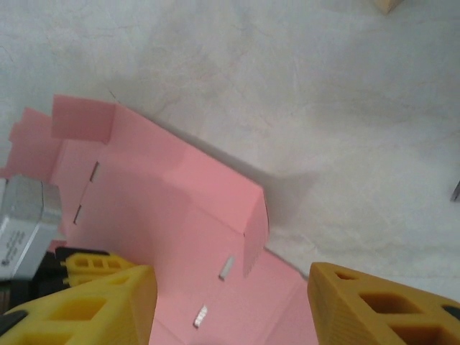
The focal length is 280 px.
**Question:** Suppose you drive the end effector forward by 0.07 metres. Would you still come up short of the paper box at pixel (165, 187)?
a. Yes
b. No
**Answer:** a. Yes

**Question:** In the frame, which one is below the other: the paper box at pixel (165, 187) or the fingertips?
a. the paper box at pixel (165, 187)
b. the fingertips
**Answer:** b. the fingertips

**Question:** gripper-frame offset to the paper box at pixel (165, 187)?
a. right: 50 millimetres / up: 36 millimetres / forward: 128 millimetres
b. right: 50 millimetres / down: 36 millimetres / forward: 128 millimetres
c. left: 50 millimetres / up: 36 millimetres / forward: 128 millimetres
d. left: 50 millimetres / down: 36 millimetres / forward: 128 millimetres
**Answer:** d. left: 50 millimetres / down: 36 millimetres / forward: 128 millimetres

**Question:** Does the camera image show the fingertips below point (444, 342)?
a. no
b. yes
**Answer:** a. no

